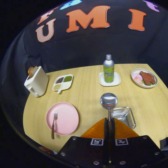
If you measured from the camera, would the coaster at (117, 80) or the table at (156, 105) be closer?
the table
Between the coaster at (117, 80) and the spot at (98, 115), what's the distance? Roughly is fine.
~0.28m
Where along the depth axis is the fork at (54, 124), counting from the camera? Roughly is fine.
~0.34m
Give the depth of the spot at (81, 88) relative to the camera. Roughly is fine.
~0.49m
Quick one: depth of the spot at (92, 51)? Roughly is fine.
~0.64m
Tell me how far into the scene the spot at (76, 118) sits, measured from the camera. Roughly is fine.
~0.33m
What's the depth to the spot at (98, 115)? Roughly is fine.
~0.33m
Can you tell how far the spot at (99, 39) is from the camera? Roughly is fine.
~0.53m
